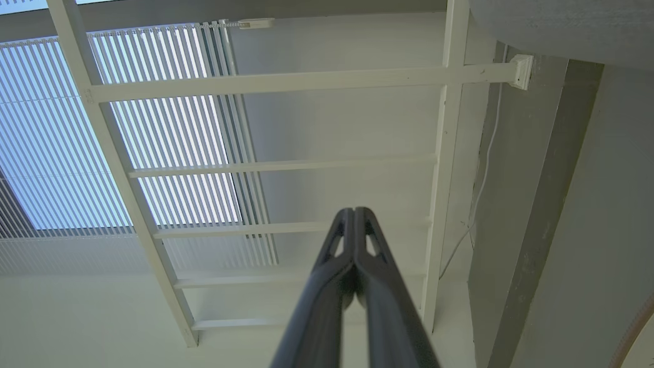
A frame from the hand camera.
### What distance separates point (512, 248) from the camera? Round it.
The depth is 73 centimetres.

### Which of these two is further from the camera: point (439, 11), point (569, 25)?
I'd go with point (439, 11).

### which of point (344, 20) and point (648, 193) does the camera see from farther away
It's point (344, 20).

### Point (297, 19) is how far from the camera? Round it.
About 85 centimetres from the camera.

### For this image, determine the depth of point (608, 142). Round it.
Point (608, 142) sits about 51 centimetres away.

